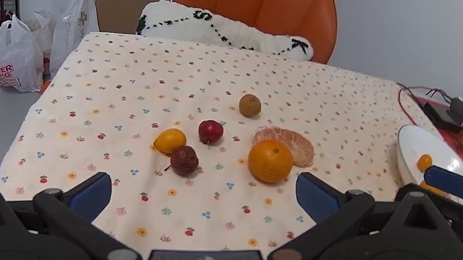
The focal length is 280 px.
The width of the red fruit at (209, 129) is 2.5 cm.
The brown round fruit at (249, 105) is at a depth of 32.9 cm.
Measured from the camera, the red fruit at (209, 129) is 27.7 cm away.
